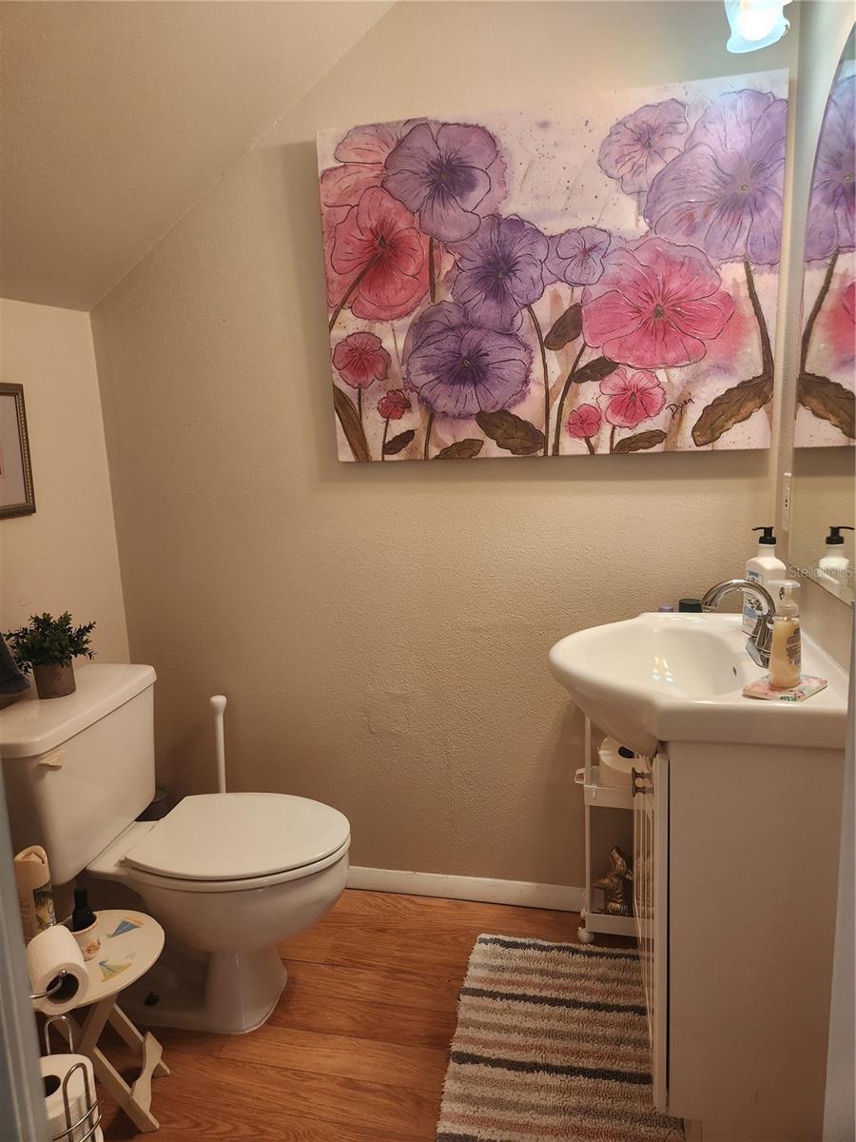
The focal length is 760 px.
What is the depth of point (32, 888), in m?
1.377
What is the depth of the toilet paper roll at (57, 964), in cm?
107.2
